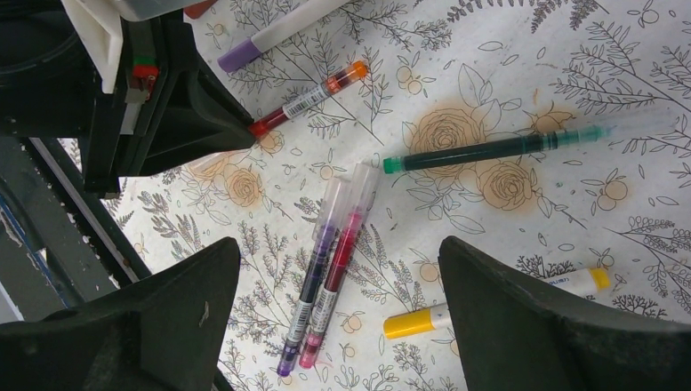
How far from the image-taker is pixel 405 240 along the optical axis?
0.773ft

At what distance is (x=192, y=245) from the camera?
292 mm

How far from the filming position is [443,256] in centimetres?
14.6

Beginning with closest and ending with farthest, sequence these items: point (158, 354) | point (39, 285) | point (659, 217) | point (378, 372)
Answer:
point (158, 354), point (659, 217), point (378, 372), point (39, 285)

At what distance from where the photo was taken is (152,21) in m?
0.14

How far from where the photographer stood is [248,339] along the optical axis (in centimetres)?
27.9

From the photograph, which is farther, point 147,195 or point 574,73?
point 147,195

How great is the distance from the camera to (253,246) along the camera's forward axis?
0.27 meters

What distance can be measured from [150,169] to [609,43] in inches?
9.92

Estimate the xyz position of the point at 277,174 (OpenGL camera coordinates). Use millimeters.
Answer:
(-46, 14, -264)

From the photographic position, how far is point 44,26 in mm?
136

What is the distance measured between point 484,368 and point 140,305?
0.09 meters

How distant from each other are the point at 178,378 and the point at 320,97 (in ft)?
0.61

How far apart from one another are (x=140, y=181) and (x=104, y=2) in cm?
23.1

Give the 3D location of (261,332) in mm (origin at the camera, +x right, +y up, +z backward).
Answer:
(-60, -99, -275)

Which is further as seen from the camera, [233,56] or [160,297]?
[233,56]

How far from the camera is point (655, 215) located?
192 mm

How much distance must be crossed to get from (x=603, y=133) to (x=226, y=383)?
296mm

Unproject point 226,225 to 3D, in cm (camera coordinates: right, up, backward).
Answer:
(-8.7, -2.2, -28.1)

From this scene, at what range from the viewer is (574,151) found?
7.98 inches

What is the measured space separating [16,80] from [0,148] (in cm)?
31.7

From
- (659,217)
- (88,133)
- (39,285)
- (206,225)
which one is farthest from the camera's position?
(39,285)

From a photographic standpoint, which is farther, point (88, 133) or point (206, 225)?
point (206, 225)
